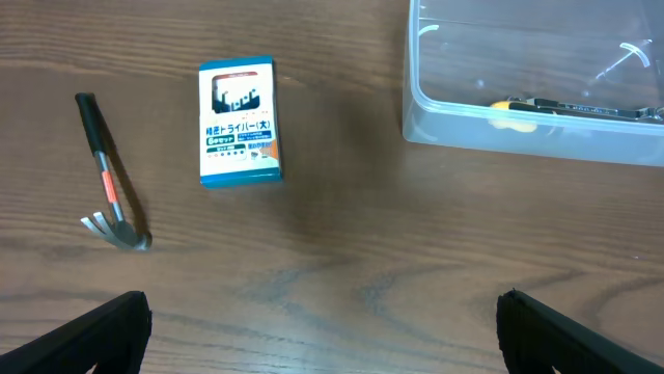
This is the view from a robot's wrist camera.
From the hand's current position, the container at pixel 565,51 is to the right.
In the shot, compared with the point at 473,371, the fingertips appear higher.
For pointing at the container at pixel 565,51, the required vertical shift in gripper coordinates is up.
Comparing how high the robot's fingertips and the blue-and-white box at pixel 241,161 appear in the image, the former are lower.
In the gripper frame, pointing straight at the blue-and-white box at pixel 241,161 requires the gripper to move down.
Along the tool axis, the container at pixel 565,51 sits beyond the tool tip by 348 mm.
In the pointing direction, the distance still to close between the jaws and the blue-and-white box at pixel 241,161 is 231 mm.
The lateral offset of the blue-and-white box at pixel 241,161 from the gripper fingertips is 89 mm left.
